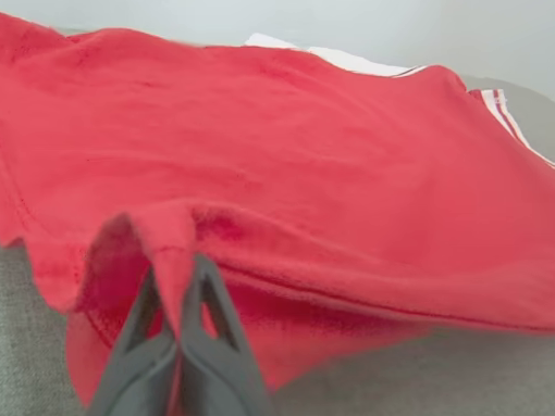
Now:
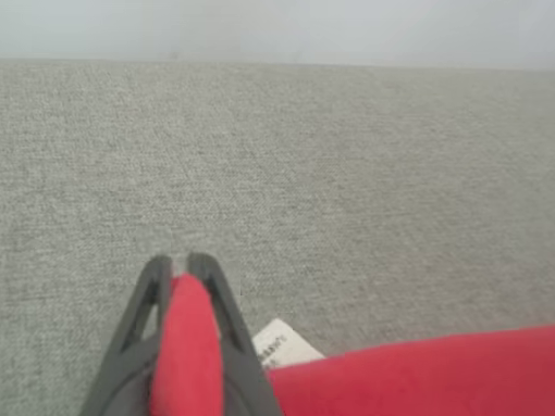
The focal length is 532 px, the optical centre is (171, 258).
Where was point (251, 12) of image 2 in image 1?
[92, 3]
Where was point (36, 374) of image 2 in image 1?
out of view
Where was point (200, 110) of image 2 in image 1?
hidden
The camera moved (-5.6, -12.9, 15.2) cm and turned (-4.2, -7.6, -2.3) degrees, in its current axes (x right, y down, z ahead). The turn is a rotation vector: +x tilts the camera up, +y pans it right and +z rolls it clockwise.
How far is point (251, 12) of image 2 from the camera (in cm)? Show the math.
Same point in image 1: (92, 3)
Lens distortion: small
Without the rotation = (92, 3) rotated by (4.2, 7.6, 2.3) degrees = (173, -46)
Shift in x = 173 − 251 = -78 px
Pixels from centre = 173 − 171 = 2 px
Depth = (focal length × move right − pixels from centre × move ahead) ÷ shift = (532 × (-5.6) − 2 × 15.2) ÷ (-78) = (-2979.2 − 30.4) ÷ (-78) = -3009.6 ÷ (-78) = 38.6 cm
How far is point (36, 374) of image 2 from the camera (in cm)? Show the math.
Same point in image 1: out of view, so can't triangulate
Depth ≈ 11.4 cm
